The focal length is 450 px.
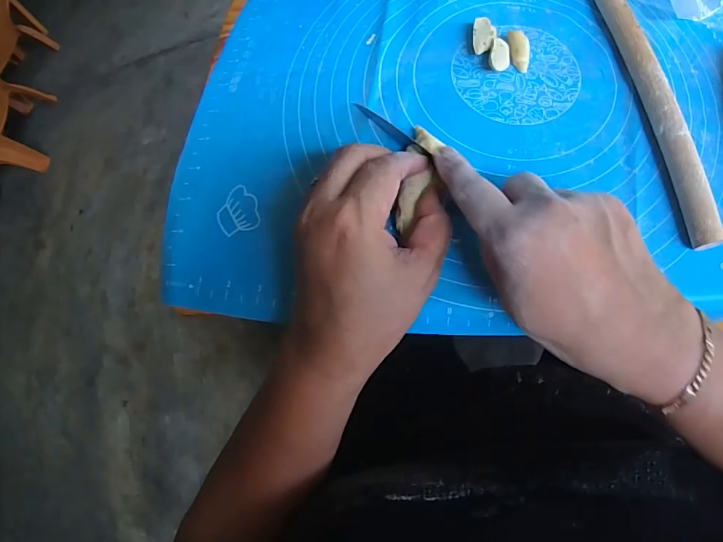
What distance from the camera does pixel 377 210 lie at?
0.721 feet

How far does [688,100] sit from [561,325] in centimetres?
23.0

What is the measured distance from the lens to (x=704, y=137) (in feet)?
0.81

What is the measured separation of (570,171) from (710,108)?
0.14 metres

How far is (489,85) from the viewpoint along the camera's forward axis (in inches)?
11.42

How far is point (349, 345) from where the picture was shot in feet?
0.76

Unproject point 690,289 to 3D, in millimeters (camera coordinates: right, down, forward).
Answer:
(208, 9, 230)

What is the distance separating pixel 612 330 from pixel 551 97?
0.607 feet

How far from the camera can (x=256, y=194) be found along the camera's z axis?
31.2 cm

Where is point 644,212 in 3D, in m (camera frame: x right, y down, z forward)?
(0.179, -0.042, 0.245)

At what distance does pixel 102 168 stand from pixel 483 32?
64.47 inches

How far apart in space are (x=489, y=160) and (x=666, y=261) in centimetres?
13.5

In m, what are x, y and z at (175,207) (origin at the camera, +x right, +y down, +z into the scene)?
(-0.148, -0.050, 0.328)

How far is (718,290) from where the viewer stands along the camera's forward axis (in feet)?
0.74

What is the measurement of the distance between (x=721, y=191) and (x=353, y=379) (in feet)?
0.93

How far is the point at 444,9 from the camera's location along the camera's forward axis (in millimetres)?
313

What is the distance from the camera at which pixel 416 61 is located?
0.31m

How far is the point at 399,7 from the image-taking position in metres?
0.32
